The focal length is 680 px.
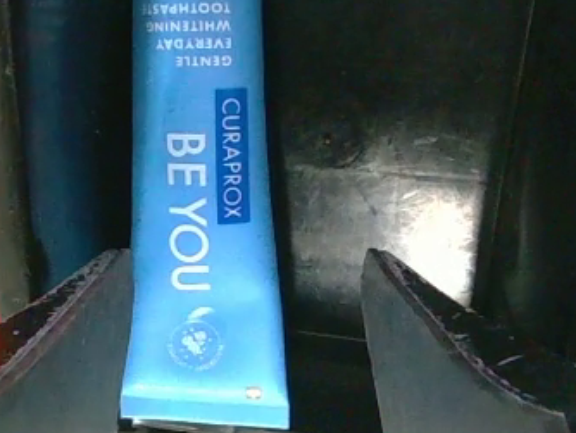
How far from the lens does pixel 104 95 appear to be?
0.503ft

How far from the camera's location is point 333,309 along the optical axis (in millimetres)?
206

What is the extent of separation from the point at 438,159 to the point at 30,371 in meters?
0.130

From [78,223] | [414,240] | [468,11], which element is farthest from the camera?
[414,240]

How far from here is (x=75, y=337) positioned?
9.9 cm

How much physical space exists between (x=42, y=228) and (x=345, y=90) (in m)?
0.088

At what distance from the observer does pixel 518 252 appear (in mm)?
162

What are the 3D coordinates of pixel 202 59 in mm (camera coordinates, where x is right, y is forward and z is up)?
(-19, 147, 35)

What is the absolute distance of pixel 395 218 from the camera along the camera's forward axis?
0.191 metres

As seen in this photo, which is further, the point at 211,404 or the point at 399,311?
the point at 211,404

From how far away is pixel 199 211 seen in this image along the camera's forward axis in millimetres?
157

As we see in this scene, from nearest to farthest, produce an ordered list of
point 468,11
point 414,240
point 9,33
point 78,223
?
point 9,33
point 78,223
point 468,11
point 414,240

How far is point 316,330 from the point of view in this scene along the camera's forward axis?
0.688 feet

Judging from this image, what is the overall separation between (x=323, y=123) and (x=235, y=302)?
55 millimetres

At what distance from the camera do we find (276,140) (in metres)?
0.189

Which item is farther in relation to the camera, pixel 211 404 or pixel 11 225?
pixel 211 404

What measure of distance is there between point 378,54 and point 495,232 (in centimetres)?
5.8

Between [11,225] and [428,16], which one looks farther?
[428,16]

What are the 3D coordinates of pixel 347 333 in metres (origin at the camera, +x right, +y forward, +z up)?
(0.018, 0.208, -0.035)

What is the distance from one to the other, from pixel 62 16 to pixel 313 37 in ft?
0.227

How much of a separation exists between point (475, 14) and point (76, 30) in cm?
9.7

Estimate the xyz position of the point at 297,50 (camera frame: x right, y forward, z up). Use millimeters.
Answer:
(2, 178, 44)

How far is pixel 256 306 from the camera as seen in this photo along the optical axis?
0.166 metres
